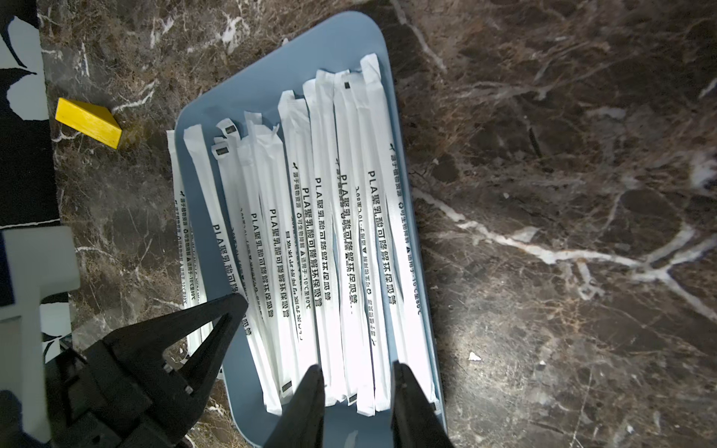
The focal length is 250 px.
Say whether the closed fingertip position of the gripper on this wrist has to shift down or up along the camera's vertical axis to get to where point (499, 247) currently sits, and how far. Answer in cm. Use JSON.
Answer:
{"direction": "up", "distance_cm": 4.0}

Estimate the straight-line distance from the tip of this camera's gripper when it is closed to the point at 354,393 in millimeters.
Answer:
131

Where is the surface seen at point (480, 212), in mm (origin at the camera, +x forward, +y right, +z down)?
(160, 80, -10)

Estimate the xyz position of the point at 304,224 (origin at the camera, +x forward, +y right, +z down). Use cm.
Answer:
(20.6, -4.1, -0.4)

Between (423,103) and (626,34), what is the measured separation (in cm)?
9.9

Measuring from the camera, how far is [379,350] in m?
0.19

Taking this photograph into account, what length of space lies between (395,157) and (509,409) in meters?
0.17

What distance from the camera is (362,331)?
19.5 cm

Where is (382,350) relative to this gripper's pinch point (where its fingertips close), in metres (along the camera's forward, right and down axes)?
(0.096, 0.020, 0.035)

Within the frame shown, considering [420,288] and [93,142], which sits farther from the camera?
[93,142]

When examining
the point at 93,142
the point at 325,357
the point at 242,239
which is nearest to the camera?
the point at 325,357

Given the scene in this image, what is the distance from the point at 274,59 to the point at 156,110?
0.21m

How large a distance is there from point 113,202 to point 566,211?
49.4cm

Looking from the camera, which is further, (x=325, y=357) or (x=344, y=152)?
(x=325, y=357)

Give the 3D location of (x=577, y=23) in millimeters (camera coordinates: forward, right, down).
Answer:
(131, 116, -100)

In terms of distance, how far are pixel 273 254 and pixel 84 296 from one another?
1.428 ft

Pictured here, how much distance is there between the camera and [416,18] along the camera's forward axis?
162 mm

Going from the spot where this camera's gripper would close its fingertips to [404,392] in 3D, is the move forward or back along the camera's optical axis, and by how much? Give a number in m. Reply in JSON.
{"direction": "back", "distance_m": 0.018}

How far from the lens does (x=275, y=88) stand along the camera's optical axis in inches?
7.35

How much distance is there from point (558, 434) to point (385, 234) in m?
0.16

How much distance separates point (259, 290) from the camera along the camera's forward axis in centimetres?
23.4

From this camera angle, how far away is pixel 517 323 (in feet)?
0.52

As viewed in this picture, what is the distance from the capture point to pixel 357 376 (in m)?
0.20

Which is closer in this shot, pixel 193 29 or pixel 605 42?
pixel 605 42

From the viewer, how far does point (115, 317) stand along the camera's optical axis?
0.38 metres

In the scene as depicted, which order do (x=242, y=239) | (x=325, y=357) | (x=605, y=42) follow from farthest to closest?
(x=242, y=239) → (x=325, y=357) → (x=605, y=42)

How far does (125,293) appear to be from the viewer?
362 millimetres
